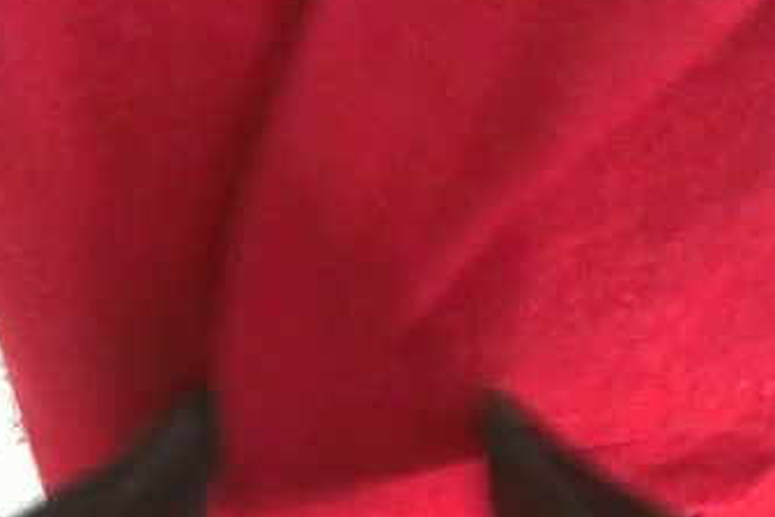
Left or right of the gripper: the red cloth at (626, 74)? right
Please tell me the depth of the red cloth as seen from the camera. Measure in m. 0.112 m
